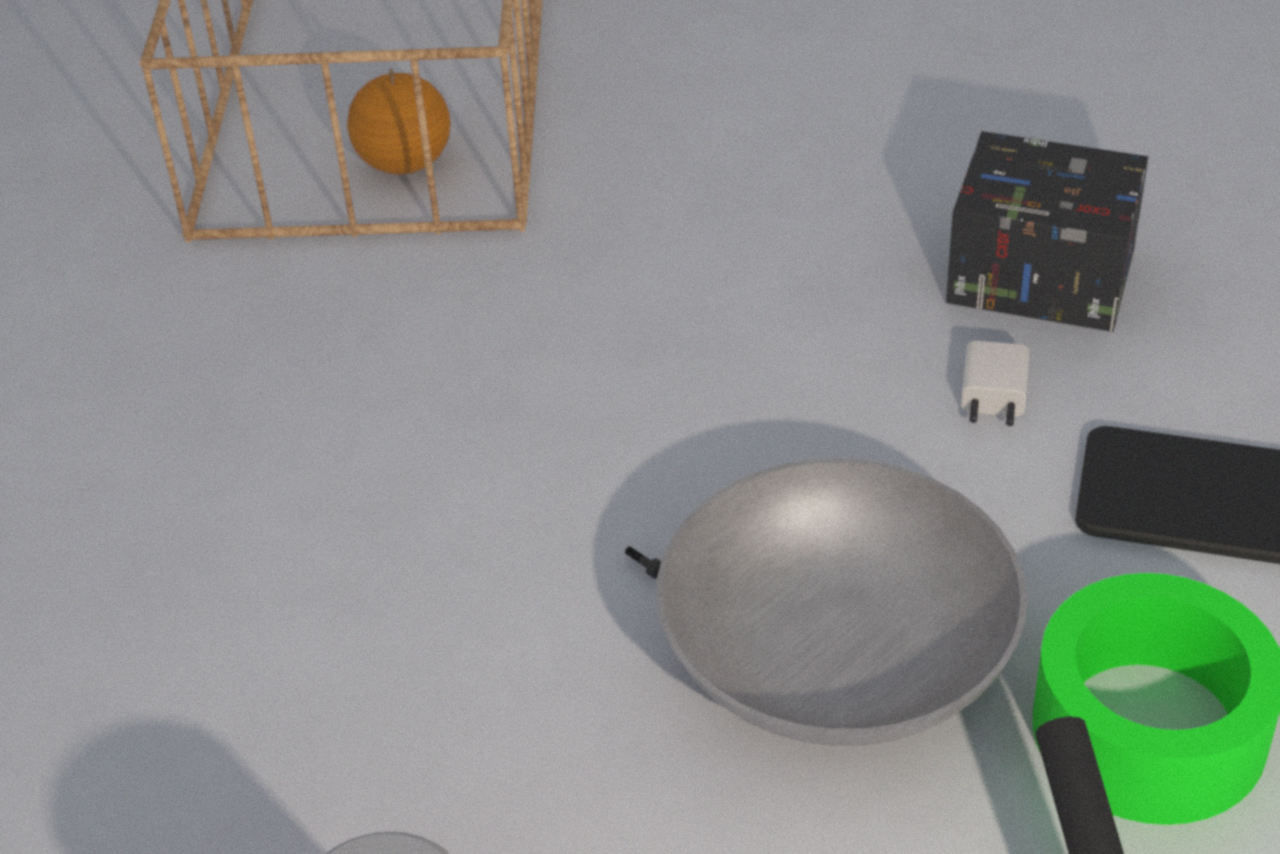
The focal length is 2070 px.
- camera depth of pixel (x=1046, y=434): 109 centimetres
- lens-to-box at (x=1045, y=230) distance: 112 centimetres
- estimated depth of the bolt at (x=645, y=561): 103 centimetres
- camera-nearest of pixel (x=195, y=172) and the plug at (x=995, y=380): the plug at (x=995, y=380)
